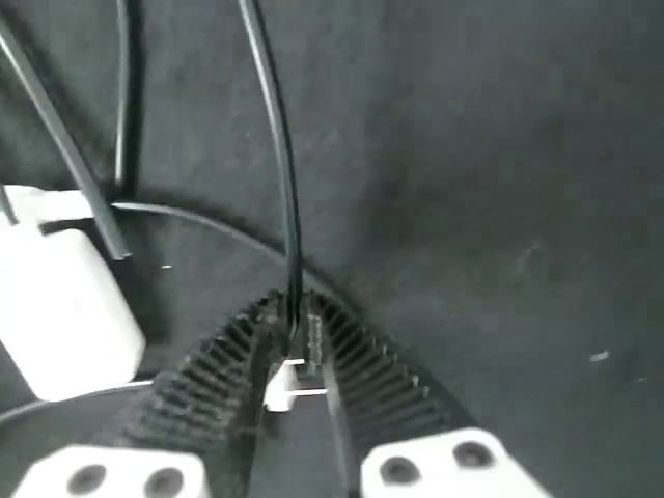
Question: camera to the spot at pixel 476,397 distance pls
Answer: The spot at pixel 476,397 appears at a camera distance of 161 mm.

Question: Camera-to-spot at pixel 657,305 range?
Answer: From where the picture was taken, the spot at pixel 657,305 is about 147 mm away.

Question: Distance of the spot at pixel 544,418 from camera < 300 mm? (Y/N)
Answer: Y

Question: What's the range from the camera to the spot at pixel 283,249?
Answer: The camera's distance to the spot at pixel 283,249 comes out to 150 mm.

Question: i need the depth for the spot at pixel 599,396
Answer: Looking through the camera, the spot at pixel 599,396 is about 158 mm away.

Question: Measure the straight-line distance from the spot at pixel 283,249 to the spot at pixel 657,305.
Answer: The distance separating the spot at pixel 283,249 and the spot at pixel 657,305 is roughly 118 mm.

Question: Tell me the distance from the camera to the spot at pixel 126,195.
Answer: The camera sees the spot at pixel 126,195 at a depth of 147 mm.

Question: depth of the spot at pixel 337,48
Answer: Judging by eye, the spot at pixel 337,48 is 130 mm from the camera.

